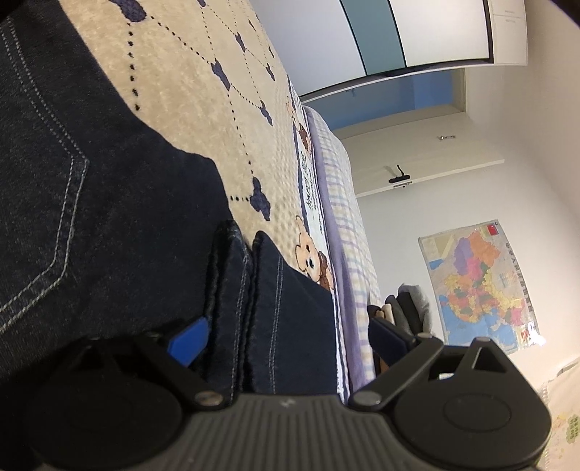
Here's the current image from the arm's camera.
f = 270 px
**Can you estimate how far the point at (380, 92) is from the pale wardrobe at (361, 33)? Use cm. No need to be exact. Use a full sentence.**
The distance separating the pale wardrobe at (361, 33) and the point at (380, 92) is roughly 207 cm.

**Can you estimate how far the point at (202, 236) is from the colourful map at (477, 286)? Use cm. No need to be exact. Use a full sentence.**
The distance separating the colourful map at (477, 286) and the point at (202, 236) is roughly 188 cm.

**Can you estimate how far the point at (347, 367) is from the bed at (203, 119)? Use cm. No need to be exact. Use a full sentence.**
The distance separating the bed at (203, 119) and the point at (347, 367) is roughly 58 cm.

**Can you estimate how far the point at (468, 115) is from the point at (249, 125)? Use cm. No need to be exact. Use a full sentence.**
The distance separating the point at (249, 125) and the point at (468, 115) is roughly 275 cm.

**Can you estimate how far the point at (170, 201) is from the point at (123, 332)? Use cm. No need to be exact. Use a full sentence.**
The distance separating the point at (123, 332) and the point at (170, 201) is roughly 8 cm.

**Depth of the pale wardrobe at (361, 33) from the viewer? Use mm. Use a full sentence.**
The estimated depth of the pale wardrobe at (361, 33) from the camera is 1162 mm.

